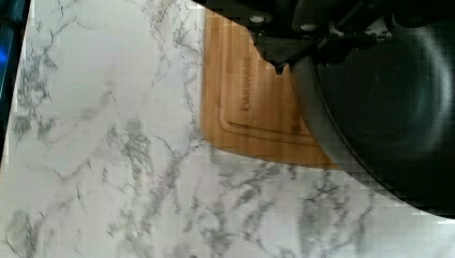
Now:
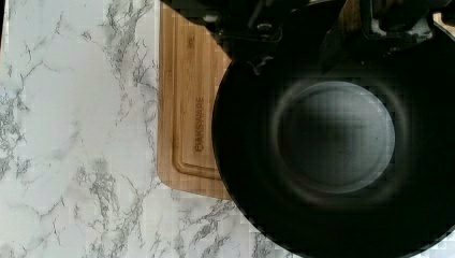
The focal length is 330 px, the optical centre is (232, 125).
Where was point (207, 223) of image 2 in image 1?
[250, 187]
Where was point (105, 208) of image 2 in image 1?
[138, 170]
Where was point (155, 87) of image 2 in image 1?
[195, 49]
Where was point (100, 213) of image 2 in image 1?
[131, 176]
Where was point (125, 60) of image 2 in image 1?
[165, 21]
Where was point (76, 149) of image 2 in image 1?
[108, 110]
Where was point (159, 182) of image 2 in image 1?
[198, 144]
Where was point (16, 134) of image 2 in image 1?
[41, 92]
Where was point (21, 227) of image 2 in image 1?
[40, 190]
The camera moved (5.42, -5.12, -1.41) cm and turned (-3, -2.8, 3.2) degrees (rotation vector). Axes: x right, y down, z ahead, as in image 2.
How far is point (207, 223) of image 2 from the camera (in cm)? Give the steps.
In image 1: (250, 187)
Lens distortion: small
With the camera's turn undone = (250, 187) rotated by (3, 2.8, -3.2) degrees = (269, 168)
Disparity in x = 269 − 207 = 62 px
Pixels from centre = 269 − 232 = 37 px
Depth = (focal length × move right − pixels from centre × move ahead) / disparity = (330 × 5.42 − 37 × (-1.41)) / 62 = (1788.6 − (-52.17)) / 62 = 1840.77 / 62 = 29.7 cm
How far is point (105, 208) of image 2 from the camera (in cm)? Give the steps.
In image 1: (138, 170)
Lens distortion: small
With the camera's turn undone = (138, 170) rotated by (3, 2.8, -3.2) degrees = (158, 157)
Disparity in x = 158 − 105 = 53 px
Pixels from centre = 158 − 232 = -74 px
Depth = (focal length × move right − pixels from centre × move ahead) / disparity = (330 × 5.42 − (-74) × (-1.41)) / 53 = (1788.6 − 104.34) / 53 = 1684.26 / 53 = 31.8 cm
